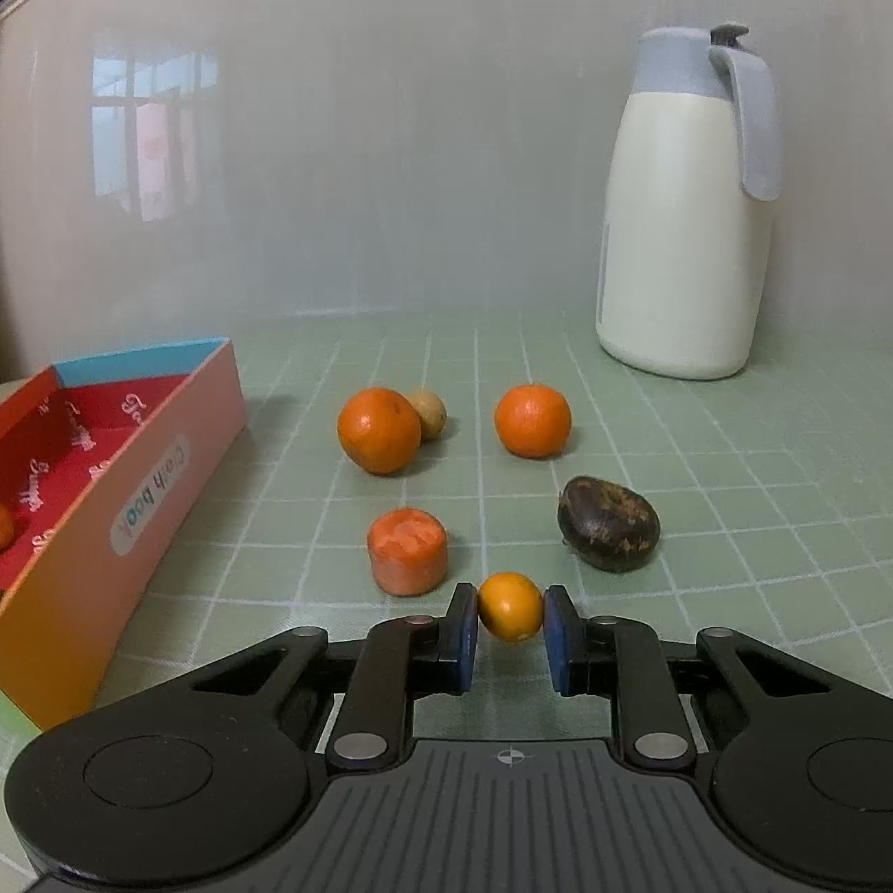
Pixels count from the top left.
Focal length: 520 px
Does the dark brown fruit at <608, 525> measure less than 7.1 cm from side to side?
[A] Yes
[B] No
=> [A] Yes
The small tan fruit at <429, 407> is how far from the camera?
[A] 8.0 cm
[B] 4.4 cm
[C] 14.7 cm
[D] 26.7 cm
=> [D] 26.7 cm
Which is farther out, the dark brown fruit at <608, 525> or the grey lid at <677, 60>?
[A] the dark brown fruit
[B] the grey lid
=> [B] the grey lid
